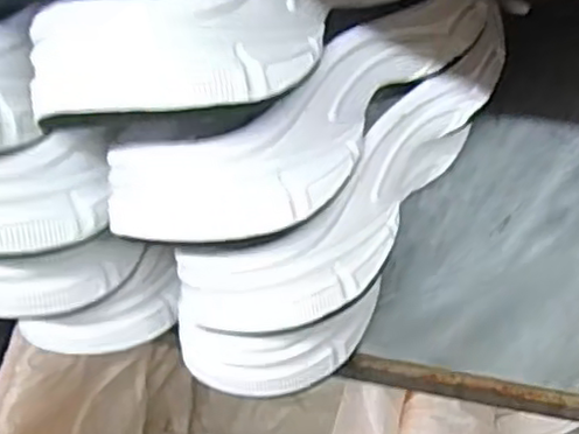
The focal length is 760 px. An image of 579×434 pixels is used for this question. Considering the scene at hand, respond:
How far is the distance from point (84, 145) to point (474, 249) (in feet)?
0.72

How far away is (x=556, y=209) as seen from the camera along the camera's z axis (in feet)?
1.49

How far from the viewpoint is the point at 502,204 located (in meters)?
0.46

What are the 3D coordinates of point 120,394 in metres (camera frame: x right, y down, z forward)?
(-0.216, 0.242, 1.095)

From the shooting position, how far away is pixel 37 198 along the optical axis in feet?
1.18

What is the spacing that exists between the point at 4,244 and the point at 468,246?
24.2 centimetres

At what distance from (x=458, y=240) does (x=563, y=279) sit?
0.225ft

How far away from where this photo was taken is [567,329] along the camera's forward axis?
0.41 metres

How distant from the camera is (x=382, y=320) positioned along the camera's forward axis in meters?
0.44

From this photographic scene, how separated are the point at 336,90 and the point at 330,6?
44 mm

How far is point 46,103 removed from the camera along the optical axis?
0.31 meters

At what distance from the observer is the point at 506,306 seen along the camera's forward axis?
42.6cm

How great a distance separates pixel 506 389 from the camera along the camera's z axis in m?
0.41

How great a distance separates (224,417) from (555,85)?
102.7 centimetres

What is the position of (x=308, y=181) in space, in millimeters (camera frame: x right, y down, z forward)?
(11, -15, 339)

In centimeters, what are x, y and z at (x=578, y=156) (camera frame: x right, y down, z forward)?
(18.6, -4.0, 47.0)

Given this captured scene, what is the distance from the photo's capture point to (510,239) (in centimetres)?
44.9
